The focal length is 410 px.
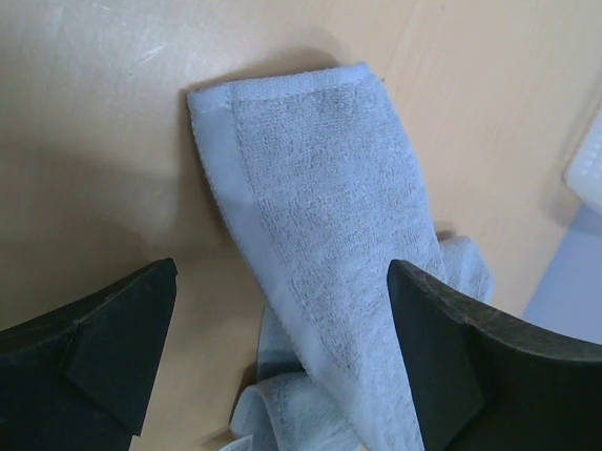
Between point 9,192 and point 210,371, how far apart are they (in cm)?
12.5

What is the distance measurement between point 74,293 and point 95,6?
0.088m

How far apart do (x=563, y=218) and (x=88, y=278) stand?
65.4 centimetres

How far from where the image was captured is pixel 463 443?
87 mm

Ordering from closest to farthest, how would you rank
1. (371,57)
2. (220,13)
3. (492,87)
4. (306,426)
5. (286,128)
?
(220,13)
(286,128)
(371,57)
(306,426)
(492,87)

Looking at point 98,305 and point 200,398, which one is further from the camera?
point 200,398

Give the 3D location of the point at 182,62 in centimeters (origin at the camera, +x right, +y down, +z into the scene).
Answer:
(-3.7, -5.1, 12.7)

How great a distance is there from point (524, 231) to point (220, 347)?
42.0cm

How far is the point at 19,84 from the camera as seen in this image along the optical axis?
0.333ft

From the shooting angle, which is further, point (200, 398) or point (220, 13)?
point (200, 398)

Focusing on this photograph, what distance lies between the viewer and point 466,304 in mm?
99

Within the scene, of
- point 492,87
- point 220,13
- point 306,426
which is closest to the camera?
point 220,13

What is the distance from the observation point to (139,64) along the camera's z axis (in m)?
0.119

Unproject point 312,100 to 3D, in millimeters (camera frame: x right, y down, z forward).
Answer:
(4, -49, 161)

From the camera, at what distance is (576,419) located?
0.056 meters

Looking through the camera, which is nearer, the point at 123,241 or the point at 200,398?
the point at 123,241

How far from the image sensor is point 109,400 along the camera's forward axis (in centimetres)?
9.9

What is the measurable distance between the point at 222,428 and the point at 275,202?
0.142 m

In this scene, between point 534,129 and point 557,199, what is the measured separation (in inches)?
8.21

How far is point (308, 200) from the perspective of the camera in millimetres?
169

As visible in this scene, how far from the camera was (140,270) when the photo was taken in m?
0.131

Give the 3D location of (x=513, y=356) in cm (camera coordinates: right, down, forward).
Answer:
(3.5, 2.1, 6.7)

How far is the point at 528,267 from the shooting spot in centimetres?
58.1
